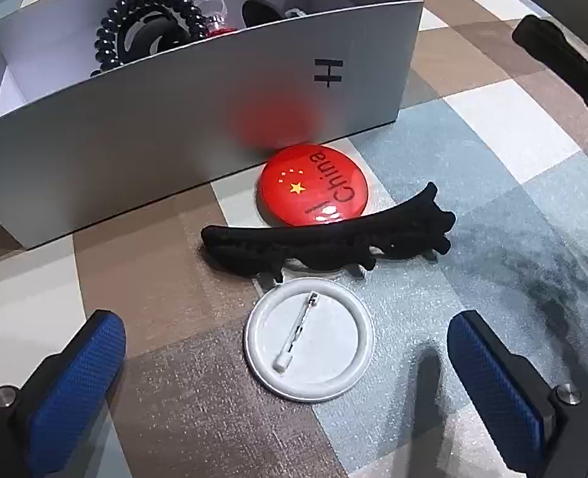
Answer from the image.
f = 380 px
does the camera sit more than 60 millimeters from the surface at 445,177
yes

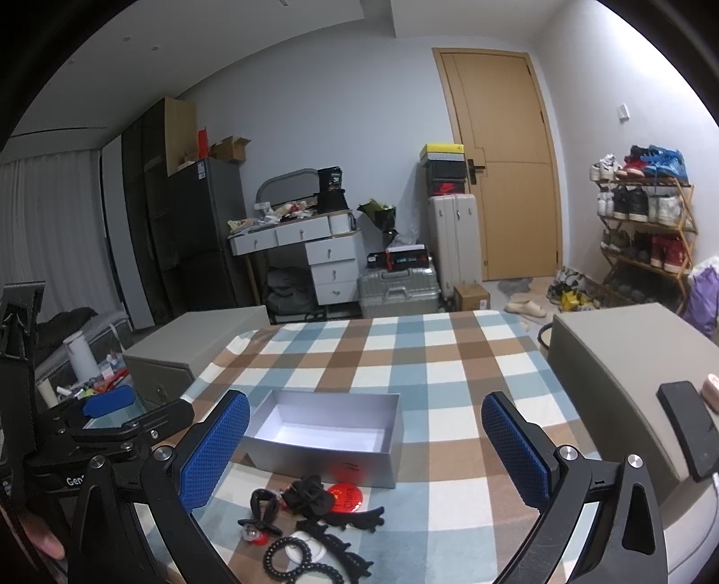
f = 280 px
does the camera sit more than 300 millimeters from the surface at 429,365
yes

